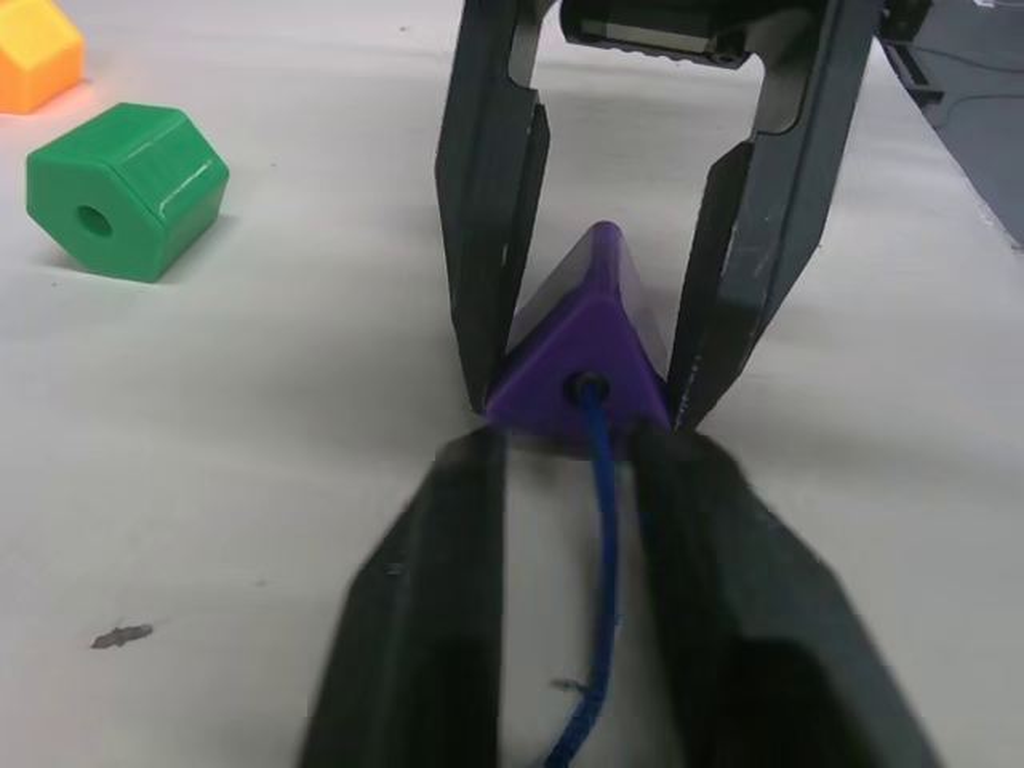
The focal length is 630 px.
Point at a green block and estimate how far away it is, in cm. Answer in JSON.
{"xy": [125, 191], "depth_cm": 12.6}
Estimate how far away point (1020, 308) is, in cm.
14.6
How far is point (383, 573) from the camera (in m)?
0.068
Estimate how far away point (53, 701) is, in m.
0.082
